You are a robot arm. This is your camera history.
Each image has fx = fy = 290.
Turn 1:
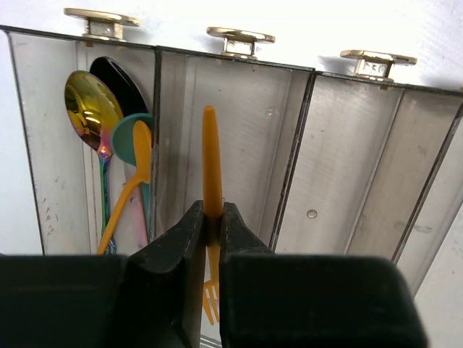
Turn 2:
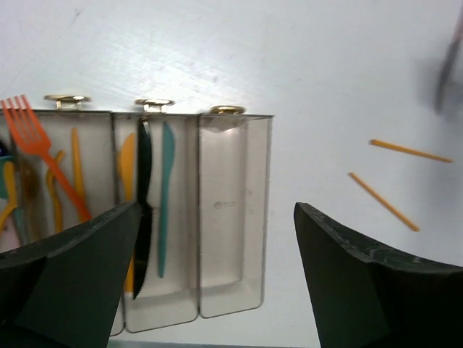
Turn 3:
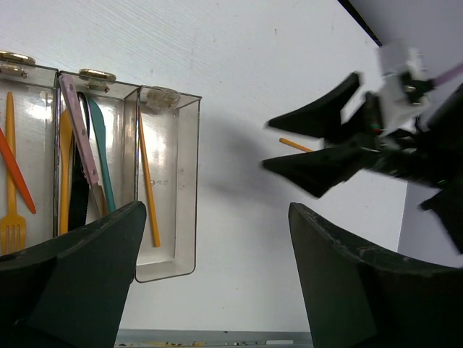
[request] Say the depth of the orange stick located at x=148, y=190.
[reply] 38.5 cm
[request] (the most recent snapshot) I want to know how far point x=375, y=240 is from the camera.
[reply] 71.8 cm
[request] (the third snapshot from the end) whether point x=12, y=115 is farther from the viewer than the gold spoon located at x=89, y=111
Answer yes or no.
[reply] yes
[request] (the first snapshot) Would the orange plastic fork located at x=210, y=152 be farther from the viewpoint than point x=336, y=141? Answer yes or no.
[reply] no
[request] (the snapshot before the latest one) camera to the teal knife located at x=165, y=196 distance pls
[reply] 34.0 cm
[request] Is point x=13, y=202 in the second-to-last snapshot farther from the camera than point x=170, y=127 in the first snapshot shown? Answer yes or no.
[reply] yes
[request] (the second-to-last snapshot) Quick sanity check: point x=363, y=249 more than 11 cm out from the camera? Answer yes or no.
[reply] no
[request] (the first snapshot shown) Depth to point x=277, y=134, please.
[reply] 21.5 cm
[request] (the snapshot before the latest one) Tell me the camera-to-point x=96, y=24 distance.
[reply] 28.9 cm
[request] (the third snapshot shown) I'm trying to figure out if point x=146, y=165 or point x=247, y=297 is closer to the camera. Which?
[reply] point x=146, y=165
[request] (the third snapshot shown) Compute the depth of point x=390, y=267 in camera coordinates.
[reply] 6.6 cm
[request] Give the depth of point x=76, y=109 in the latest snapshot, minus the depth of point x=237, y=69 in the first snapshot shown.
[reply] 8.9 cm
